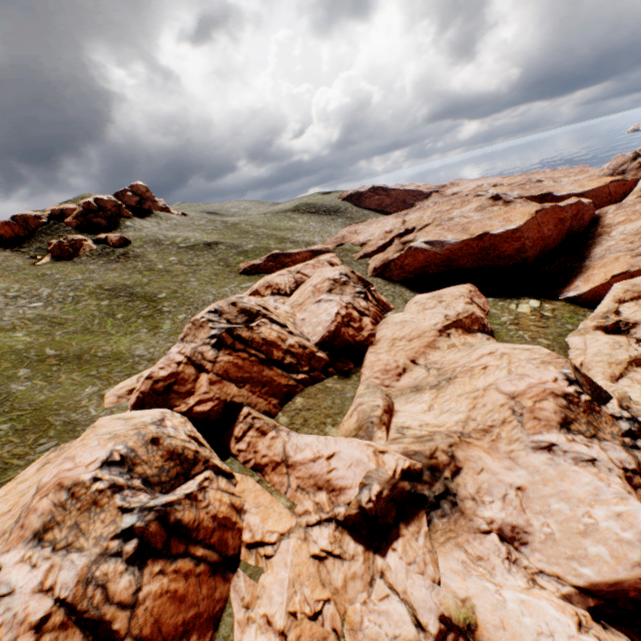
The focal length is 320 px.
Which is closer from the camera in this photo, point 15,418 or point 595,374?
point 15,418

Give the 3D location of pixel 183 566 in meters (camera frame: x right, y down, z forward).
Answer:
(-6.46, 11.61, 15.13)

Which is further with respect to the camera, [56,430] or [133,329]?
[133,329]

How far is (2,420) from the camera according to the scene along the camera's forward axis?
25.1 meters

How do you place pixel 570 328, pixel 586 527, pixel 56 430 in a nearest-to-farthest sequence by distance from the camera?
1. pixel 586 527
2. pixel 56 430
3. pixel 570 328

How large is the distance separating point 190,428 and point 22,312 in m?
33.3

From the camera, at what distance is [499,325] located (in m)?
38.7

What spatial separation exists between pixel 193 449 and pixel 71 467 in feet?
19.9

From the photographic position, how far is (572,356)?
108ft

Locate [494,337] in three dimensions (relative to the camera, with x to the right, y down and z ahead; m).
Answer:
(19.57, 1.86, 36.09)

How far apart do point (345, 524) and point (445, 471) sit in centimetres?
704

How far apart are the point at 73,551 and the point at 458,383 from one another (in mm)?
25183

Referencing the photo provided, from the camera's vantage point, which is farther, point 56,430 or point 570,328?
point 570,328

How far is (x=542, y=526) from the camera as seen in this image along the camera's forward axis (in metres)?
16.8

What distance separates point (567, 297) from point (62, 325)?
6375 cm

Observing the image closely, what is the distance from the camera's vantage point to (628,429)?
1898 cm

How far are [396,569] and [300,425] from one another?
466 inches

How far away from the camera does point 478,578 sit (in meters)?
15.9

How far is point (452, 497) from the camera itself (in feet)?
62.6

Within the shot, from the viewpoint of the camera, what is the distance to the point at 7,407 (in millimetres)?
26328

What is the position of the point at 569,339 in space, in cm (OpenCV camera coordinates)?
(2747, 205, 3538)

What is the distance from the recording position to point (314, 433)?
83.1 feet

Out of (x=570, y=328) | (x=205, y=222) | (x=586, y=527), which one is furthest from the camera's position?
(x=205, y=222)
